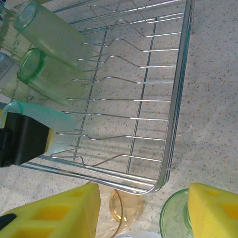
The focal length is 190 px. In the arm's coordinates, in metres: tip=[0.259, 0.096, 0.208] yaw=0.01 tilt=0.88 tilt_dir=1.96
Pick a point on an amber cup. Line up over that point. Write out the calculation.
Amber cup: at (125, 205)
Where the gripper would land: (201, 190)
Gap right in the image ≈ -0.118 m
Gap up in the image ≈ -0.023 m
Image right, in the arm's axes = (cos(yaw), sin(yaw)) = (cos(0.01), sin(0.01)) = (1.000, 0.010)
Image up, in the arm's axes = (-sin(yaw), cos(yaw)) = (-0.010, 1.000)
Move = gap right · image right + gap up · image up = -0.118 · (1.000, 0.010) + (-0.023) · (-0.010, 1.000) = (-0.118, -0.024) m
Target = tip + move = (0.259, 0.096) + (-0.118, -0.024) = (0.141, 0.072) m
Distance to move = √((-0.118)² + (-0.024)²) = 0.120 m
Lined up before the move (within 0.02 m)? 0.120 ≥ 0.02, so no
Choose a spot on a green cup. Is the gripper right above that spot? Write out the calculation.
Green cup: at (177, 218)
Where the gripper would land: (201, 190)
Gap right in the image ≈ -0.016 m
Gap up in the image ≈ -0.027 m
Image right, in the arm's axes = (cos(yaw), sin(yaw)) = (cos(0.01), sin(0.01)) = (1.000, 0.010)
Image up, in the arm's axes = (-sin(yaw), cos(yaw)) = (-0.010, 1.000)
Move = gap right · image right + gap up · image up = -0.016 · (1.000, 0.010) + (-0.027) · (-0.010, 1.000) = (-0.016, -0.027) m
Target = tip + move = (0.259, 0.096) + (-0.016, -0.027) = (0.243, 0.069) m
Distance to move = √((-0.016)² + (-0.027)²) = 0.031 m
Lined up (within 0.02 m)? 0.031 ≥ 0.02, so no
